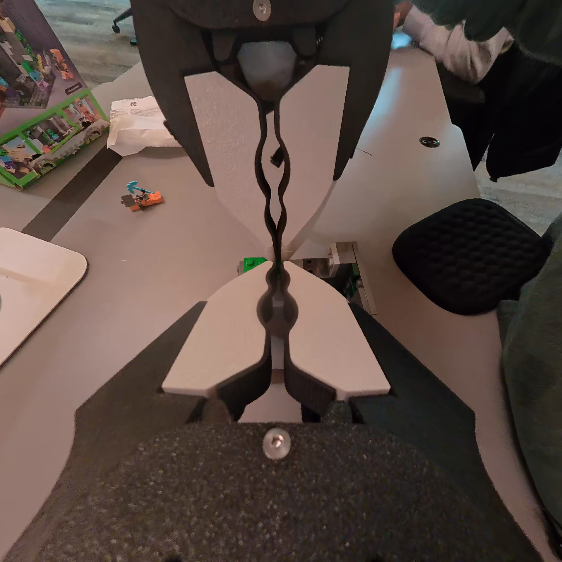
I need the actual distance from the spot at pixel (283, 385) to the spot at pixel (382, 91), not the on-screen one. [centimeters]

roughly 64.4 centimeters

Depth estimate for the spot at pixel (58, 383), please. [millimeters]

roughly 219 millimeters

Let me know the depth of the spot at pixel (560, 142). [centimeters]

roughly 72.3 centimeters

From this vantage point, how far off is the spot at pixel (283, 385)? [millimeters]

roughly 222 millimeters

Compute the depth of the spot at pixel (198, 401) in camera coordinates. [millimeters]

roughly 60 millimeters

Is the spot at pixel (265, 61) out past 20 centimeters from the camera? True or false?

false

